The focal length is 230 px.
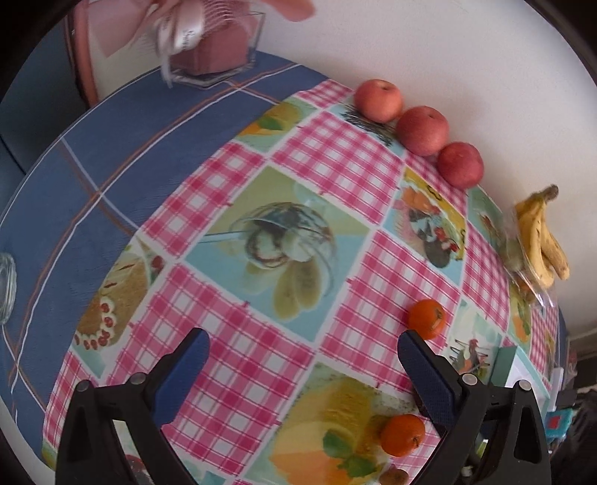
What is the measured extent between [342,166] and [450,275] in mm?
160

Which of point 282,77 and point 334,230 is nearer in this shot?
point 334,230

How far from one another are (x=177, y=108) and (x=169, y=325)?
242mm

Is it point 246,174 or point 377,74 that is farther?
point 377,74

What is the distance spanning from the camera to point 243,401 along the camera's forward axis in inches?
5.13

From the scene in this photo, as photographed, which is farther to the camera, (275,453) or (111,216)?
(111,216)

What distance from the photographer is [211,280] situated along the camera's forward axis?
0.497 ft

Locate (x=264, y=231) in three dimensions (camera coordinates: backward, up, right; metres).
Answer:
(-0.174, 0.024, -0.029)

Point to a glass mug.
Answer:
(5, 287)

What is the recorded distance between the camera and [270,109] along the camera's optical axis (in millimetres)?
225

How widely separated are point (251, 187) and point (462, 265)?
0.777 ft

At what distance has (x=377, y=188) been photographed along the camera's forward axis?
0.702 ft

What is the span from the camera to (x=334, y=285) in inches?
6.83

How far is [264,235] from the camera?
0.17m

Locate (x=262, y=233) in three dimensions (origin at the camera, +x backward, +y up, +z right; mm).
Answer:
(-173, 22, -30)

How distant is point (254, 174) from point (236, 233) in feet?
0.20

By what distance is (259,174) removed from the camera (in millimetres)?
189

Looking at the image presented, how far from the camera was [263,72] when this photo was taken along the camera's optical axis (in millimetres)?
258
